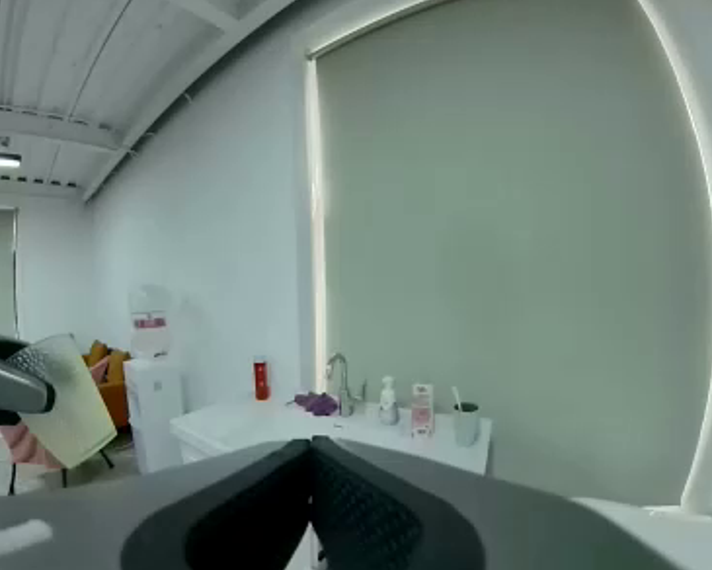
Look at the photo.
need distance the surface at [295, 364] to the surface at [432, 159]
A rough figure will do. about 1.0 m
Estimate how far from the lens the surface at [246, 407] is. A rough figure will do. about 1.1 m
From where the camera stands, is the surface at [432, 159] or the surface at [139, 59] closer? the surface at [432, 159]
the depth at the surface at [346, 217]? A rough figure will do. about 1.3 m
